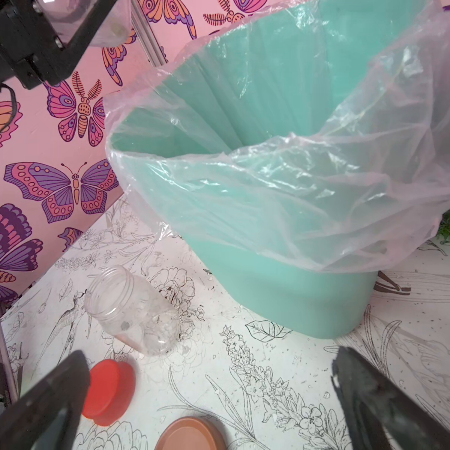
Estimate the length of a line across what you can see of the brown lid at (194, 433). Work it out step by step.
Physical span ~ 6.6 cm
Edge pixels: (162, 433), (221, 433)
Span in pixels = 221 - 162 = 59 px
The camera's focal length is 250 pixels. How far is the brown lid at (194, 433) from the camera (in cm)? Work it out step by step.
Depth = focal length * physical span / span in pixels = 250 * 6.6 / 59 = 28.0 cm
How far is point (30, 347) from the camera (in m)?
0.482
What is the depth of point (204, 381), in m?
0.316
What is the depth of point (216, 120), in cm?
30.2
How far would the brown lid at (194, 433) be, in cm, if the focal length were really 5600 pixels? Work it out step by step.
Depth = focal length * physical span / span in pixels = 5600 * 6.6 / 59 = 626.4 cm
